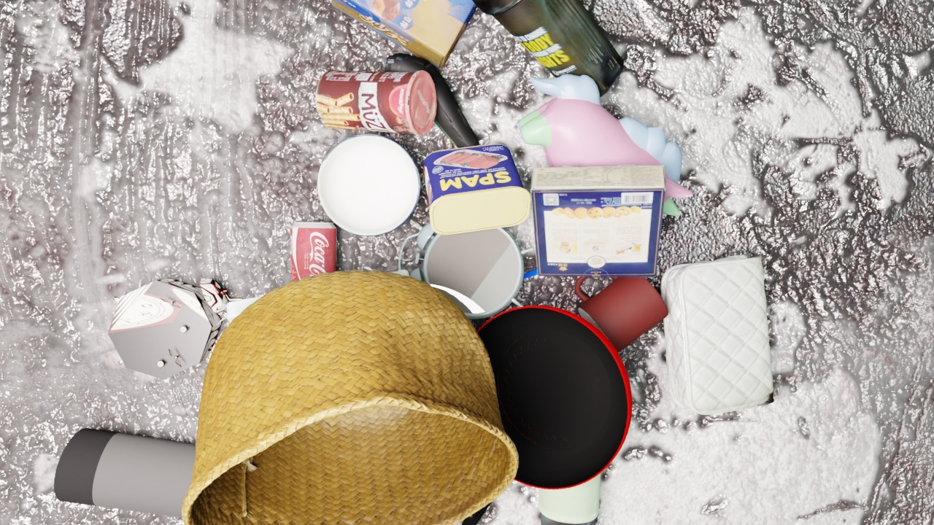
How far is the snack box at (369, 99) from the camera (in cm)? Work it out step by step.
Edges: (316, 102), (436, 102)
Real size across the view ≈ 13.8 cm
Size in pixels = 436 - 316 = 120 px
Focal length ≈ 670 px
Distance = focal length × real size / size in pixels = 670 × 13.8 / 120 = 77.0 cm
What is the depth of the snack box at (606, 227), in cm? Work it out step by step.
Edges: (532, 219), (661, 219)
Real size across the view ≈ 14.9 cm
Size in pixels = 661 - 532 = 129 px
Distance = focal length × real size / size in pixels = 670 × 14.9 / 129 = 77.4 cm
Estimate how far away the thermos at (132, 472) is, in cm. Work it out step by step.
Edges: (58, 461), (191, 481)
Real size across the view ≈ 15.6 cm
Size in pixels = √((191 - 58)² + (481 - 461)²) = 134 px
Distance = focal length × real size / size in pixels = 670 × 15.6 / 134 = 78.0 cm
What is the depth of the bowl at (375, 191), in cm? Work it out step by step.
Edges: (317, 185), (420, 185)
Real size across the view ≈ 12.3 cm
Size in pixels = 420 - 317 = 103 px
Distance = focal length × real size / size in pixels = 670 × 12.3 / 103 = 80.0 cm
